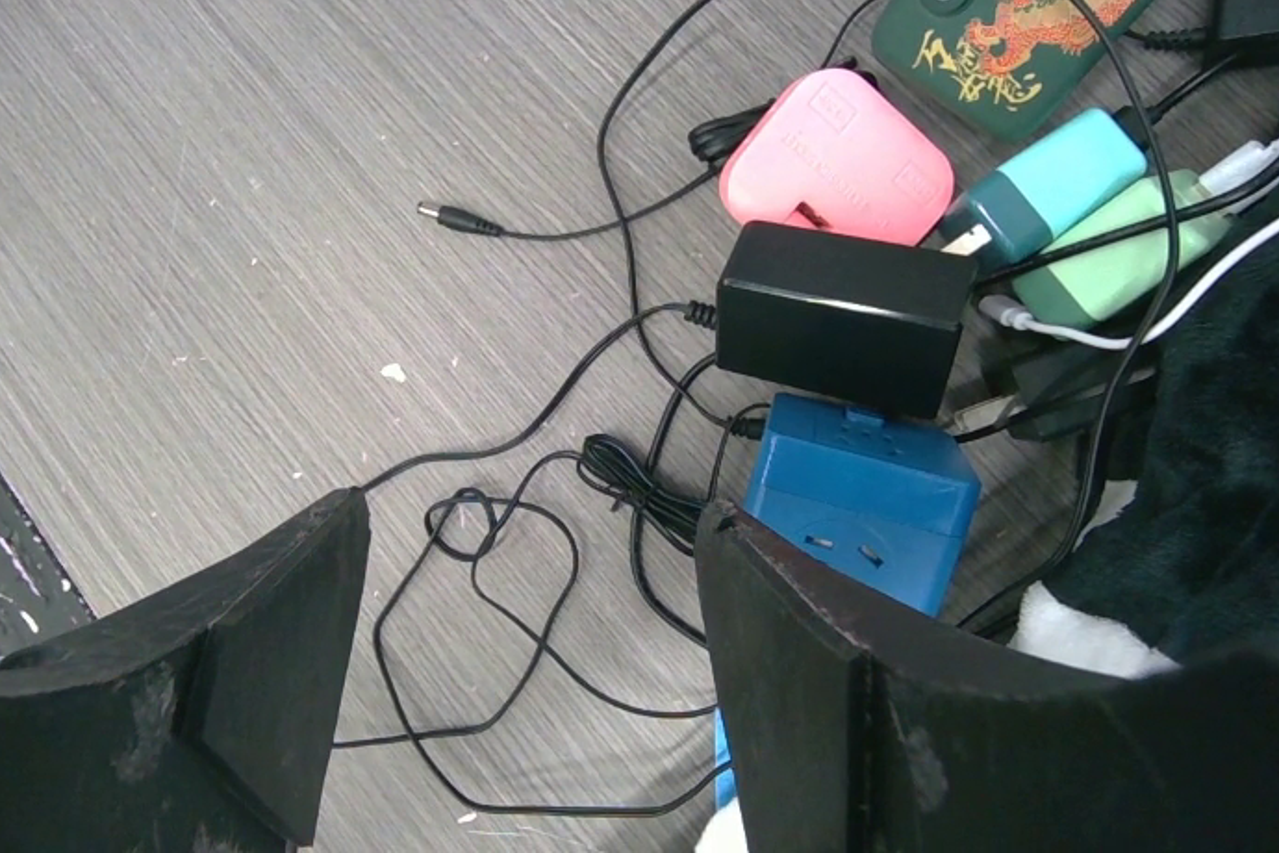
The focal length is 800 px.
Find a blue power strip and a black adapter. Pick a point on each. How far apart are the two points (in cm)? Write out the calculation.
Blue power strip: at (862, 490), depth: about 22.2 cm
Black adapter: at (840, 306), depth: about 22.8 cm
Offset across the image: about 5.2 cm
Depth offset = 22.8 - 22.2 = 0.6 cm
Distance = sqrt(offset across the image^2 + depth offset^2) = sqrt(5.2^2 + 0.6^2) = 5.2 cm
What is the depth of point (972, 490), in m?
0.214
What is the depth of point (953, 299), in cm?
22.0
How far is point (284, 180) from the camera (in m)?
0.344
